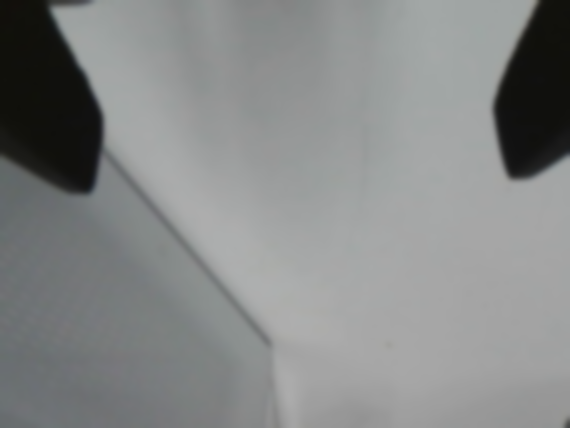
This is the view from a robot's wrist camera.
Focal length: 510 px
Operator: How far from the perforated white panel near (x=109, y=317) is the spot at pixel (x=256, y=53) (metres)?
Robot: 0.206m.
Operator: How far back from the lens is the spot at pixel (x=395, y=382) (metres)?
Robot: 0.571m.
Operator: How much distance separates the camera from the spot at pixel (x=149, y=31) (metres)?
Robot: 0.360m.
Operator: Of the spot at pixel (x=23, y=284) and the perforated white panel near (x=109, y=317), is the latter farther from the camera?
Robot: Yes.
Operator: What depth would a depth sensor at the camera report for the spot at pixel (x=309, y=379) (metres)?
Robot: 0.578m.
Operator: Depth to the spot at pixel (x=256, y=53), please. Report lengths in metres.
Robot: 0.363m.
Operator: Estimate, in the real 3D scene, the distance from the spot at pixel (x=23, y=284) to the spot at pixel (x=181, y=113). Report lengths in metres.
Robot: 0.167m.
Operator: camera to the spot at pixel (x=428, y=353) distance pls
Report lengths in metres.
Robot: 0.539m.
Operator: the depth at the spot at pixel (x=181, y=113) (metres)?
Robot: 0.393m.
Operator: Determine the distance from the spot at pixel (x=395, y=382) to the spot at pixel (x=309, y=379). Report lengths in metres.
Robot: 0.098m.
